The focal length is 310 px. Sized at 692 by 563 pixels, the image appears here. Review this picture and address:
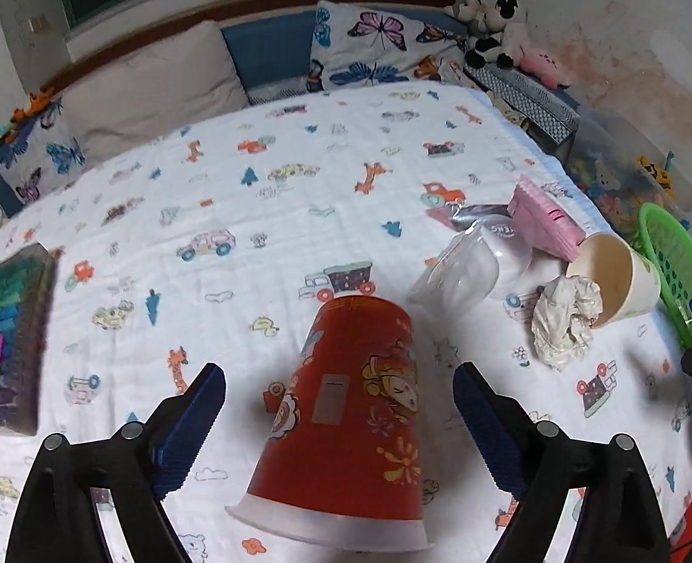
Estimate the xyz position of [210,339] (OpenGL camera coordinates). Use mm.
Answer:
(-94, -41, -202)

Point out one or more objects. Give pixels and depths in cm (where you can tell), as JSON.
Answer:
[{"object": "patterned bed sheet", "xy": [246, 221], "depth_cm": 26.1}, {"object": "pink wrapper", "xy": [543, 221], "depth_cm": 16.7}, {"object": "clear plastic cup", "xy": [459, 274]}, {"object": "white paper cup", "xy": [616, 279]}, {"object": "red paper cup", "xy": [353, 408], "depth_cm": 11.2}, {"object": "crumpled tissue", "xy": [563, 322], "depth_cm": 16.1}]

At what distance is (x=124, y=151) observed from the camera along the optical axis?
28.75 inches

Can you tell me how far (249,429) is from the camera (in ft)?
0.554

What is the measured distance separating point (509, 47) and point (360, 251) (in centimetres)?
119.9

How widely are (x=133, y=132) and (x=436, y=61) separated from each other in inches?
41.76

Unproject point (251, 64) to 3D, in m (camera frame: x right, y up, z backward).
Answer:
(-0.320, 0.750, -0.855)

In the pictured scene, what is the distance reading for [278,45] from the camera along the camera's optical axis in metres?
0.834

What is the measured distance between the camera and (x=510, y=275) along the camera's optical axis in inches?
8.97

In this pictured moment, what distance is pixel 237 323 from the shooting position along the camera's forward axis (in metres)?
0.208

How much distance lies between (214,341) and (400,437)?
0.479ft

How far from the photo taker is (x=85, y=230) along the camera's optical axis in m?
0.269

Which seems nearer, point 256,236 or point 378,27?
point 256,236

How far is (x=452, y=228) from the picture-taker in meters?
0.254

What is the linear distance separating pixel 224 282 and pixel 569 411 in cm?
27.5

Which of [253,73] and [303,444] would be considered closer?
[303,444]

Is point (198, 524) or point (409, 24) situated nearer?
point (198, 524)

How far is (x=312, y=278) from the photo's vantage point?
22.7 centimetres
